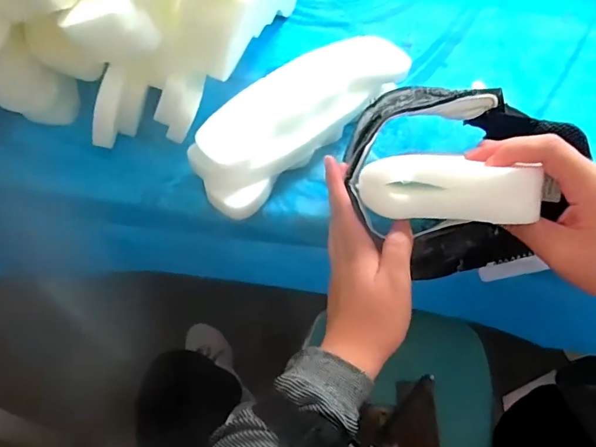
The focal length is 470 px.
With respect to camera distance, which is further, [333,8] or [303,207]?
[333,8]

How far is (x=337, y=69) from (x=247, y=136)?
13.6cm

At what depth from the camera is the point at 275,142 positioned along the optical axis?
475 mm

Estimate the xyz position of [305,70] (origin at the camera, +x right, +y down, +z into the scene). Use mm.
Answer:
(9, -170, 523)

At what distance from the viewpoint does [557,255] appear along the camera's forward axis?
31.4 centimetres

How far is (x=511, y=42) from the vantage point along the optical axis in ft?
2.13

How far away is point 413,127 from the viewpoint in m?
0.55

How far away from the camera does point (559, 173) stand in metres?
0.29

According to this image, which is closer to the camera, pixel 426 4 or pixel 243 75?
pixel 243 75

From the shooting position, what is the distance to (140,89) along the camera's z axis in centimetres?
49.1

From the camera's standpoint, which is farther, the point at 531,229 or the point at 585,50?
the point at 585,50

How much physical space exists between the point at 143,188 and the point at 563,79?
541 millimetres

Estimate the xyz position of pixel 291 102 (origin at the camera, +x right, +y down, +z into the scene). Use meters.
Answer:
(-0.007, -0.129, 0.500)

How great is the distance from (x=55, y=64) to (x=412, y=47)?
44.4 cm

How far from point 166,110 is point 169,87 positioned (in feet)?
0.07

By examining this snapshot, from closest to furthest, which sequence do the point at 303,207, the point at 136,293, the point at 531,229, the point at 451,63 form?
the point at 531,229
the point at 303,207
the point at 451,63
the point at 136,293

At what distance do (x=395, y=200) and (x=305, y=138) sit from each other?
0.17 metres

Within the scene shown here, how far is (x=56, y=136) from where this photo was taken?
1.715 ft

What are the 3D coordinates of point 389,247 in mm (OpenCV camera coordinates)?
(68, 18, 350)

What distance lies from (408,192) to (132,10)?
27.4cm

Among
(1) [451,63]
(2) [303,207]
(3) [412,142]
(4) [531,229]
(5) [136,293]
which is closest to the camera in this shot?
(4) [531,229]

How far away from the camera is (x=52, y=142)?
0.52 meters

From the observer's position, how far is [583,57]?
2.067 ft
